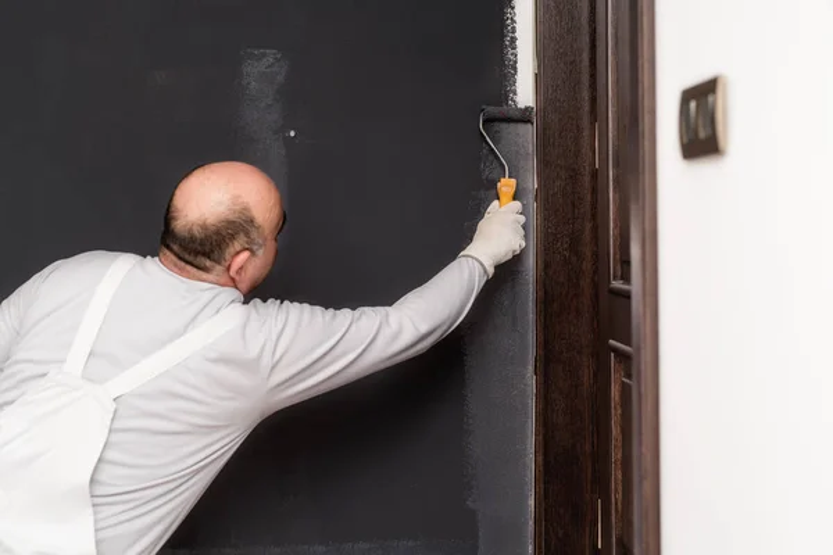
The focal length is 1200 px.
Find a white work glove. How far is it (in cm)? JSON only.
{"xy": [497, 236], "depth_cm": 192.4}
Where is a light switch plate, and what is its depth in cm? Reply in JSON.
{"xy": [703, 118], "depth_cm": 138.0}
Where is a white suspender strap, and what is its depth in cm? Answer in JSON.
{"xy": [175, 351], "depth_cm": 166.0}
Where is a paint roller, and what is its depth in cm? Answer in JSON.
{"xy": [507, 118], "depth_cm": 203.3}
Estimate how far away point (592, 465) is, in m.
1.904
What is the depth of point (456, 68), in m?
2.047
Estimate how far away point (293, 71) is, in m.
2.032
